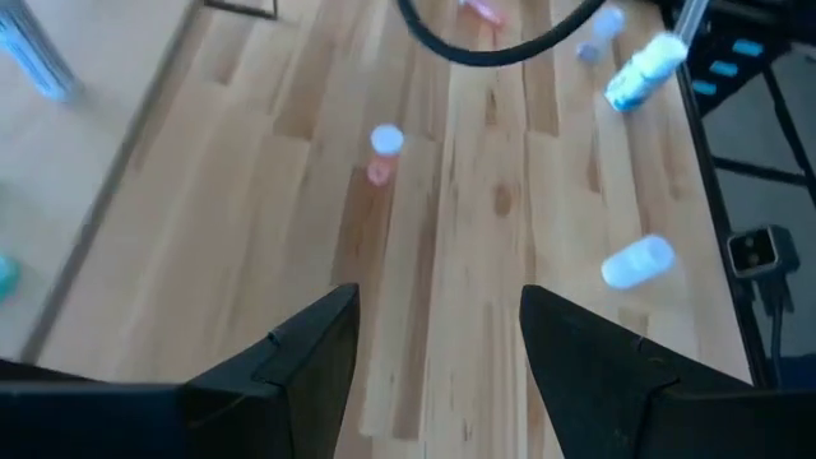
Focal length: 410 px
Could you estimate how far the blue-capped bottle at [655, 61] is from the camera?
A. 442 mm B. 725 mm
A.
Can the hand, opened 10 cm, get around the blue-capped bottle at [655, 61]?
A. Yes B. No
A.
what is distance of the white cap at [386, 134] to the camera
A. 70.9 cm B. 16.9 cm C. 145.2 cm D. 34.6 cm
D.
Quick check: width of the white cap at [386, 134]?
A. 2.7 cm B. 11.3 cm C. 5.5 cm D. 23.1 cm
A.
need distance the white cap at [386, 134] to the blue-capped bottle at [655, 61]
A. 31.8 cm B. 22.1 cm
A.
